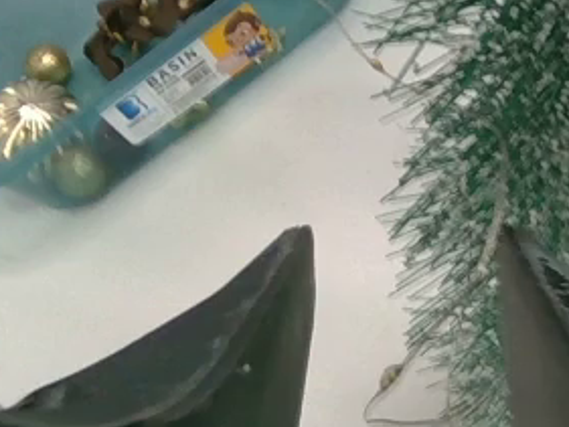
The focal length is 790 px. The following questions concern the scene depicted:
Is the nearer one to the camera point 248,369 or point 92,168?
point 248,369

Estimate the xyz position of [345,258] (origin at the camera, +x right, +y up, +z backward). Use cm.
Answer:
(3.7, -2.6, -47.1)

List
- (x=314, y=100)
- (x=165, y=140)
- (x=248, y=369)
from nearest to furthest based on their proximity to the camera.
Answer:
(x=248, y=369) < (x=314, y=100) < (x=165, y=140)

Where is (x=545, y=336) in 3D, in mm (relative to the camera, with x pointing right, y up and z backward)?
(33, -16, -97)

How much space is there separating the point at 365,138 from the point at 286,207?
68 mm

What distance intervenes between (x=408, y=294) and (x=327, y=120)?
0.158 metres

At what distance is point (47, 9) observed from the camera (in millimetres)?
732

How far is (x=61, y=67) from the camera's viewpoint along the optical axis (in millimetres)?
723

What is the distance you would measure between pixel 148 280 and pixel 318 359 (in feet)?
0.503

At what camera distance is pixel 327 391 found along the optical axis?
1.408 ft

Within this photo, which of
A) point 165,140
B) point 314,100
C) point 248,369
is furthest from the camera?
point 165,140

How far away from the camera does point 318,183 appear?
0.514 meters

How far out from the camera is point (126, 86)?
53.8cm

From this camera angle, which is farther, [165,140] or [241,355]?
[165,140]

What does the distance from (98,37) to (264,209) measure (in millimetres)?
278

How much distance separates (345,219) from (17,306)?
0.849ft

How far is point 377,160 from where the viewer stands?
49.8 cm

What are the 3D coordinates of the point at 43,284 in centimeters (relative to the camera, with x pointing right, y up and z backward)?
(-16.8, -4.9, -60.0)

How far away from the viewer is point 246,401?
0.290ft

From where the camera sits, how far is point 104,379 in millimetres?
87

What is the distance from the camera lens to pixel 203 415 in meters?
0.073

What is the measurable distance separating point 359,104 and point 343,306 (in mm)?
152

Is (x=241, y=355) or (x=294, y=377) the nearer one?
(x=241, y=355)
